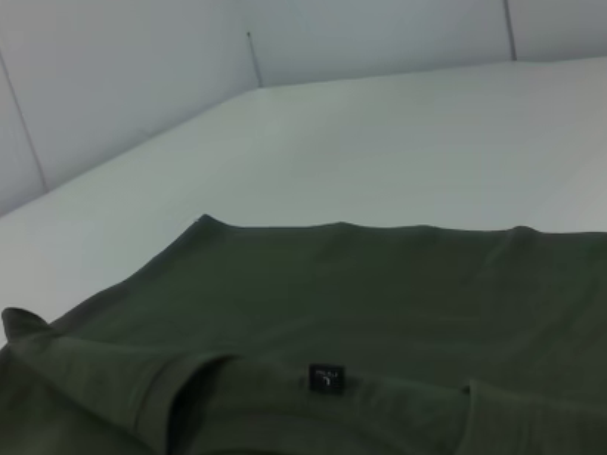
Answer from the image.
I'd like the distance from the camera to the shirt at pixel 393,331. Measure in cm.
50.1 centimetres.

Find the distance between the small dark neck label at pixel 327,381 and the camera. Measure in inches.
16.1 inches.

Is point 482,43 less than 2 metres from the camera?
Yep.

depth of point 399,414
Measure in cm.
39.2 centimetres.

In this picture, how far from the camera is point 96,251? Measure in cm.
75.6 centimetres.

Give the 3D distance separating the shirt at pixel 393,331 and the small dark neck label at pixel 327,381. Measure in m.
0.100 metres.

